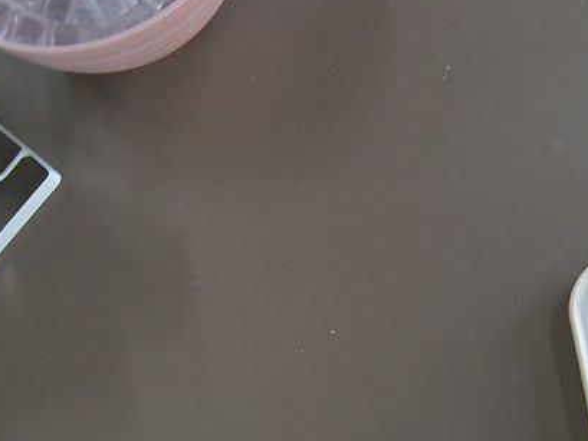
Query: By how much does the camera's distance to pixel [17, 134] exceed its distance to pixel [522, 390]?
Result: 7.3 centimetres
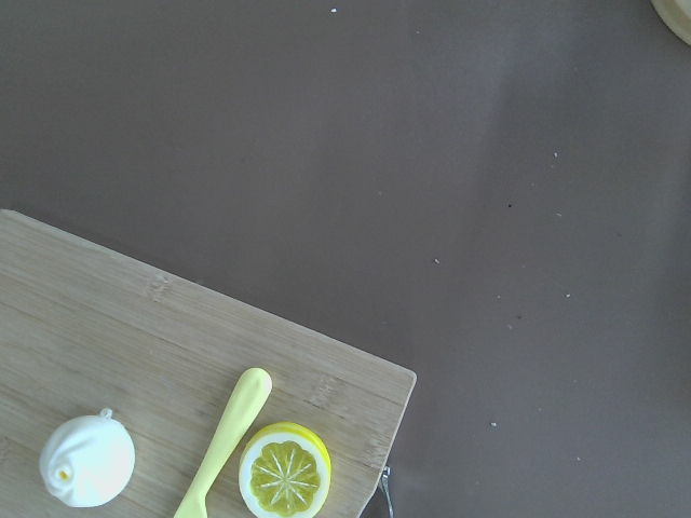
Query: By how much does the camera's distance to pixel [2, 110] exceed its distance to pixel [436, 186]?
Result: 5.3 centimetres
